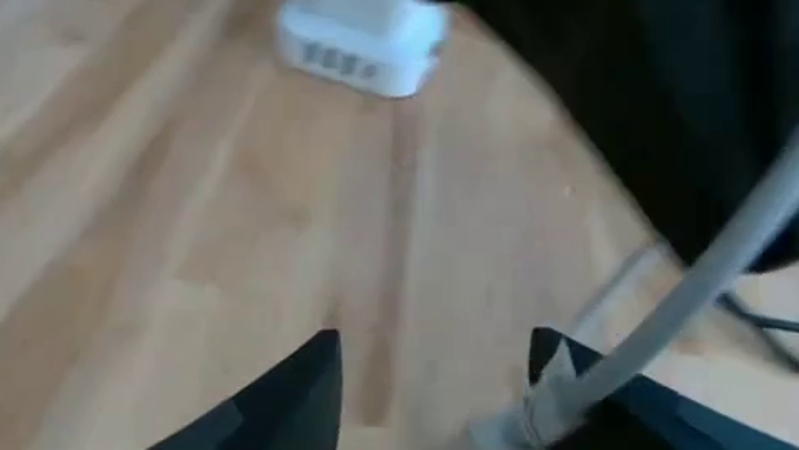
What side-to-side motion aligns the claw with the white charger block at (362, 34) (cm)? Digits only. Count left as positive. 2.6
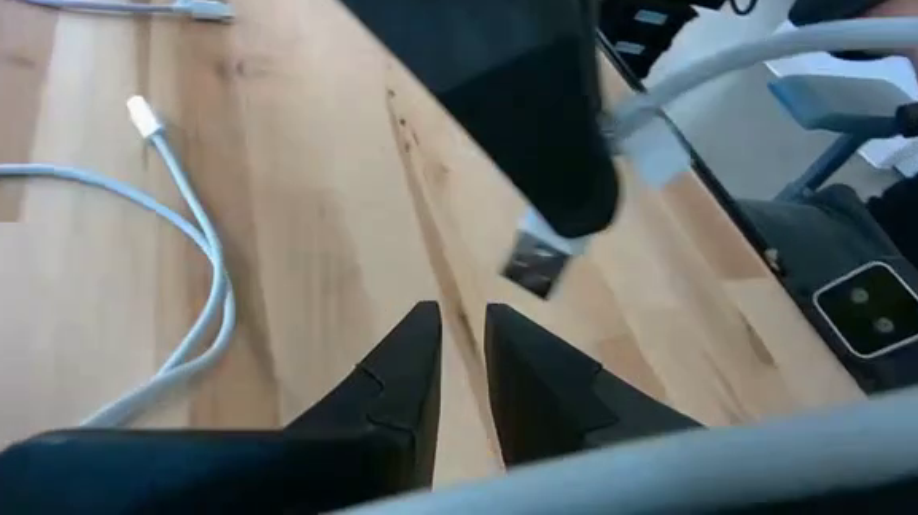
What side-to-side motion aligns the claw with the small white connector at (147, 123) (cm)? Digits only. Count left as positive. 13.7
